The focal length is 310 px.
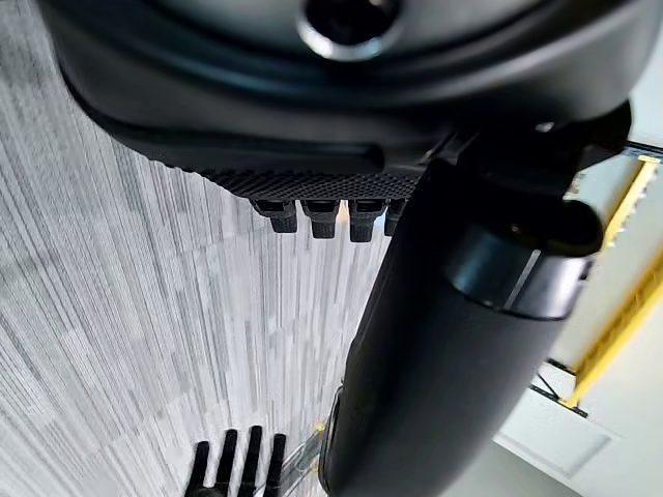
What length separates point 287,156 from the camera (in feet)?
0.229

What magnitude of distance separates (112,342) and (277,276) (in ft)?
1.676

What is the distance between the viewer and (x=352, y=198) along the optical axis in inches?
4.87

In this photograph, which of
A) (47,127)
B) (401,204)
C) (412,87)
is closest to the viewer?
(412,87)

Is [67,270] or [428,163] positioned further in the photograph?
[67,270]

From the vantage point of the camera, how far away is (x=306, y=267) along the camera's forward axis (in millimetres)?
1251

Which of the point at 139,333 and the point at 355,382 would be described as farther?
the point at 139,333

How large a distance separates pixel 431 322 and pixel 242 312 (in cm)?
106.6

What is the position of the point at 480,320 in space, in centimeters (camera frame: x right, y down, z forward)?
(2.5, 1.1, 6.0)

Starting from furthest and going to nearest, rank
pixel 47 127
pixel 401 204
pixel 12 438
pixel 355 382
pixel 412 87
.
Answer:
pixel 12 438
pixel 47 127
pixel 401 204
pixel 355 382
pixel 412 87

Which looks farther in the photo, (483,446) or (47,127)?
(47,127)

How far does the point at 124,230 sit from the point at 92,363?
0.324m

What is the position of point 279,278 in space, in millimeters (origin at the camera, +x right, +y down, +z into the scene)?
(-254, 53, 1136)

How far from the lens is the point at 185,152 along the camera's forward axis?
69mm

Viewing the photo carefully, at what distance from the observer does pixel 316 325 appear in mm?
1537

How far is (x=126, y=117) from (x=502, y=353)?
0.088 metres

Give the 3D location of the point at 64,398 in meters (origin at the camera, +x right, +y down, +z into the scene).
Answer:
(-0.630, 0.296, 0.683)

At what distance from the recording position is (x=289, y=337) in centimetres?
136.9

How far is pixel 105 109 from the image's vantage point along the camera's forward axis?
6.0 centimetres

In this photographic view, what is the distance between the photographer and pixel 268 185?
10.3cm

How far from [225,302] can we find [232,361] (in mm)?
275

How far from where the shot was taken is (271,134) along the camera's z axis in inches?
2.54
